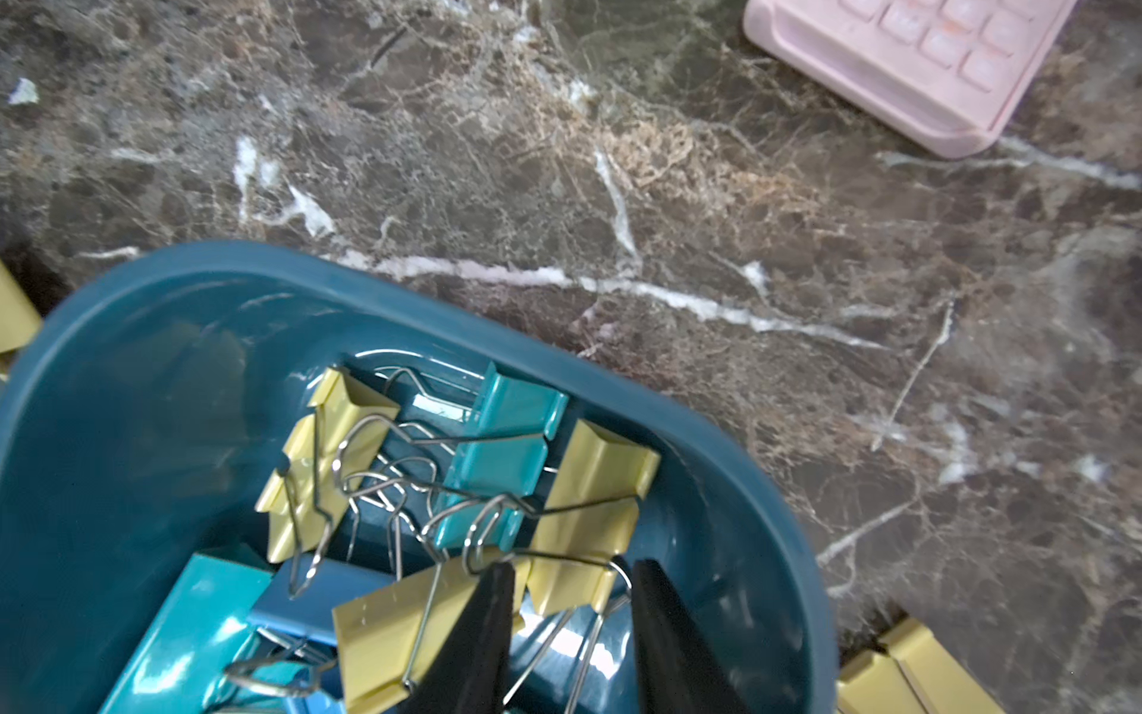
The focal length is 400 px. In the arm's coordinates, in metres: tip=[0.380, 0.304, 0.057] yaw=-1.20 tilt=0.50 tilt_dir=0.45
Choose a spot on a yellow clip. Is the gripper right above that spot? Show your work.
Yellow clip: pixel (608, 467)
Going straight down, the gripper lands at: (572, 545)
Gap right in the picture ≈ 0.011 m
Gap up in the picture ≈ 0.022 m
Picture right, in the arm's axes = (cos(yaw), sin(yaw)) = (cos(-1.20), sin(-1.20)) = (0.362, -0.932)
Picture up, in the arm's axes = (-sin(yaw), cos(yaw)) = (0.932, 0.362)
Move = gap right × picture right + gap up × picture up = 0.011 × (0.362, -0.932) + 0.022 × (0.932, 0.362) = (0.024, -0.002) m
Target = tip + move = (0.380, 0.304) + (0.024, -0.002) = (0.404, 0.302) m
Distance to move = √(0.024² + (-0.002)²) = 0.024 m
Lined up (within 0.02 m)? 0.024 ≥ 0.02, so no
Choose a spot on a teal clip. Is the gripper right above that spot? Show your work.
Teal clip: pixel (200, 635)
Going straight down, the gripper lands at: (572, 545)
Gap right in the picture ≈ -0.108 m
Gap up in the picture ≈ -0.024 m
Picture right, in the arm's axes = (cos(yaw), sin(yaw)) = (cos(-1.20), sin(-1.20)) = (0.362, -0.932)
Picture up, in the arm's axes = (-sin(yaw), cos(yaw)) = (0.932, 0.362)
Move = gap right × picture right + gap up × picture up = -0.108 × (0.362, -0.932) + (-0.024) × (0.932, 0.362) = (-0.061, 0.092) m
Target = tip + move = (0.380, 0.304) + (-0.061, 0.092) = (0.319, 0.396) m
Distance to move = √((-0.061)² + 0.092²) = 0.110 m
Lined up (within 0.02 m)? 0.110 ≥ 0.02, so no
